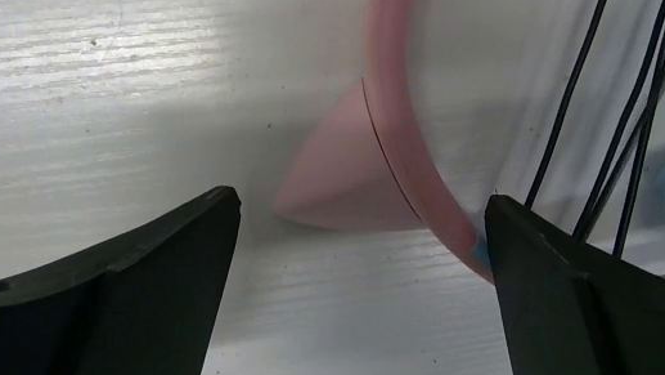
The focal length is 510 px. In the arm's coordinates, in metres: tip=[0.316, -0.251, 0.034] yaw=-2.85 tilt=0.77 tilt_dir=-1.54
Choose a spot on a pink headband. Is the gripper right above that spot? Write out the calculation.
Pink headband: at (363, 175)
Spot straight below the gripper: (346, 186)
Error right in the picture ~ 0.006 m
Error up in the picture ~ 0.002 m
Picture right, in the arm's axes = (cos(yaw), sin(yaw)) = (cos(-2.85), sin(-2.85)) = (-0.958, -0.287)
Picture up, in the arm's axes = (-sin(yaw), cos(yaw)) = (0.287, -0.958)
Move = error right * picture right + error up * picture up = 0.006 * (-0.958, -0.287) + 0.002 * (0.287, -0.958) = (-0.005, -0.004) m
Goal = tip + move = (0.316, -0.251) + (-0.005, -0.004) = (0.311, -0.255) m
Length of the move = sqrt((-0.005)**2 + (-0.004)**2) = 0.006 m
Lined up (within 0.02 m)? 0.006 < 0.02, so yes
